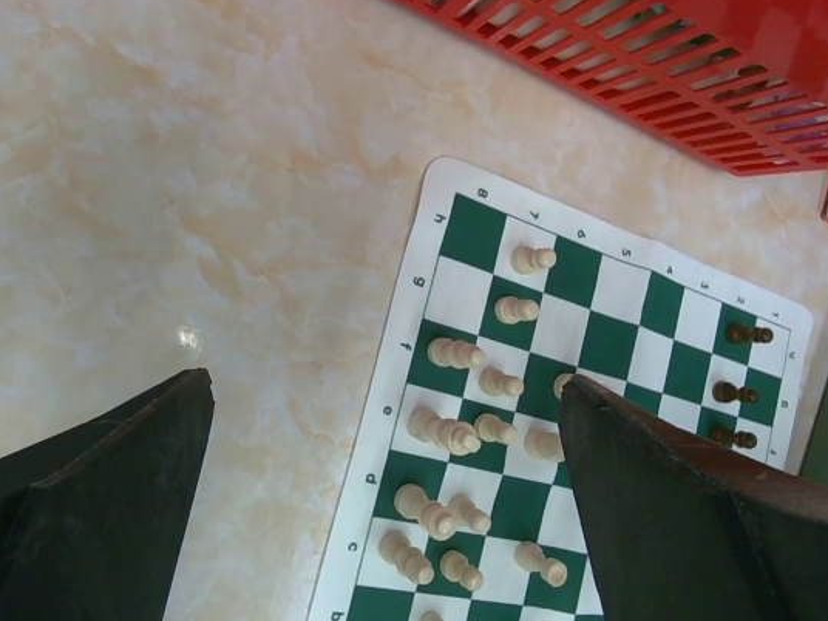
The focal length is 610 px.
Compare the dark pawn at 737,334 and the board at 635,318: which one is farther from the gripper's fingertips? The dark pawn.
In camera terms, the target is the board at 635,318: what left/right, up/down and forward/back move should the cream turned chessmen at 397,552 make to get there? 15.8 cm right, 12.2 cm up, 7.5 cm forward.
